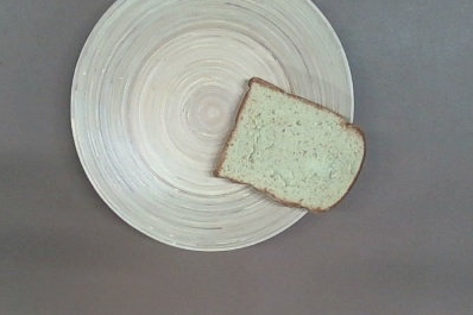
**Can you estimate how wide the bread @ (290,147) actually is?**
Approx. 140 mm.

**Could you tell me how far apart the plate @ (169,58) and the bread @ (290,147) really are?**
Approx. 163 mm.

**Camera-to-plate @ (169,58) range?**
Approx. 502 mm.

